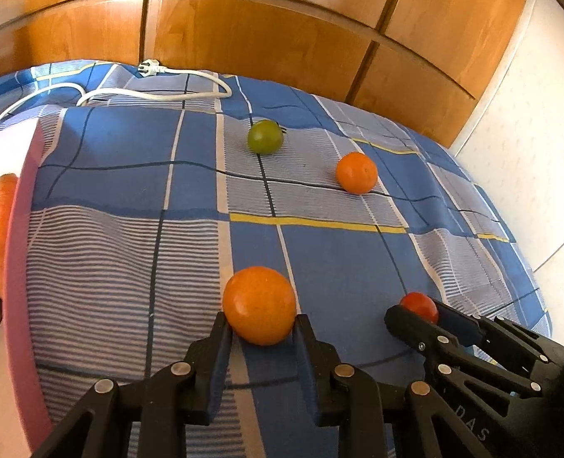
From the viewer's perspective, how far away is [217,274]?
0.14 m

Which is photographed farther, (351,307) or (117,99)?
(117,99)

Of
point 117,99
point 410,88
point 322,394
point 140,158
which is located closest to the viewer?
point 322,394

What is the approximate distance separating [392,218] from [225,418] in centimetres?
21.3

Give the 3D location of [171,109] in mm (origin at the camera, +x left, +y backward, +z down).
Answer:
(111, -230, -127)

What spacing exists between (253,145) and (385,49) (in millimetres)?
385

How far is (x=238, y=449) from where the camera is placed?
0.257 ft

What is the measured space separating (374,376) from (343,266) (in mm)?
76

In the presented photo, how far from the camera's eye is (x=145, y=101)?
0.22 meters

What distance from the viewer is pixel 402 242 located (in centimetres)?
20.9

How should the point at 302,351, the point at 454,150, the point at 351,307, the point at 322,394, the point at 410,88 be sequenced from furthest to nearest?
the point at 454,150 > the point at 410,88 > the point at 351,307 > the point at 302,351 > the point at 322,394

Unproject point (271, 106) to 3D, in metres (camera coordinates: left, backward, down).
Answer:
(0.011, -0.306, -0.159)

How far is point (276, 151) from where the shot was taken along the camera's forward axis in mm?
231

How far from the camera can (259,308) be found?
10.0 cm

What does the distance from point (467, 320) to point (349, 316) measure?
84 mm

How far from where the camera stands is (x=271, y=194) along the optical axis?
198 millimetres

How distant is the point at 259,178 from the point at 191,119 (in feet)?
0.34

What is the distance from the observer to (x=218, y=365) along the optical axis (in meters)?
0.08

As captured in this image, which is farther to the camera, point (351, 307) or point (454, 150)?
point (454, 150)

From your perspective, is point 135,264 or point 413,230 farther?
point 413,230

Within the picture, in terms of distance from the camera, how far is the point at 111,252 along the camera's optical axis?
4.85 inches

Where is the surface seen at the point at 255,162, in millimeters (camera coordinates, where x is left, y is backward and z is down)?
(22, -220, -59)

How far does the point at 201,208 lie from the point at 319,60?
37.9cm
